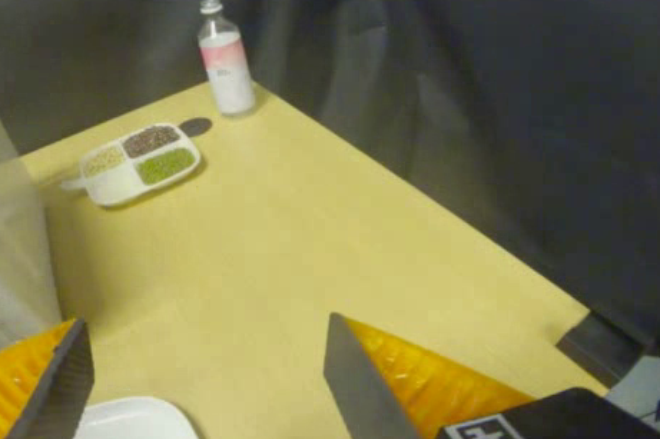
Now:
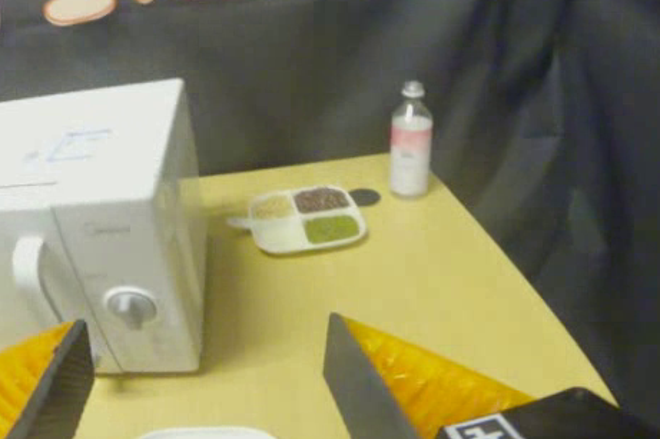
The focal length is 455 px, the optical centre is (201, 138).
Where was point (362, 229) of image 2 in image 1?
[197, 157]
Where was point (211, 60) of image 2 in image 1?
[2, 30]
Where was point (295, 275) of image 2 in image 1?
[139, 222]
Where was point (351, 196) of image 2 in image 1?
[181, 129]
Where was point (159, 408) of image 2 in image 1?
hidden
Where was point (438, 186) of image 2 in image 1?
[268, 97]
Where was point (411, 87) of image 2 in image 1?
[208, 4]
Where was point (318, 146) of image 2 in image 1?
[139, 90]
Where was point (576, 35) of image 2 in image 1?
out of view
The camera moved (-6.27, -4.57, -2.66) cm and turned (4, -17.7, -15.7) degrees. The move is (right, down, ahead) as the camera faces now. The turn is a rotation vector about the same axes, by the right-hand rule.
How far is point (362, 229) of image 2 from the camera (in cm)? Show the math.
Same point in image 1: (197, 157)
Lens distortion: too large to triangulate
Depth by eye ≈ 56.9 cm
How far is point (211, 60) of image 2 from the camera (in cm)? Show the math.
Same point in image 1: (2, 30)
Lens distortion: too large to triangulate
Depth by eye ≈ 71.9 cm
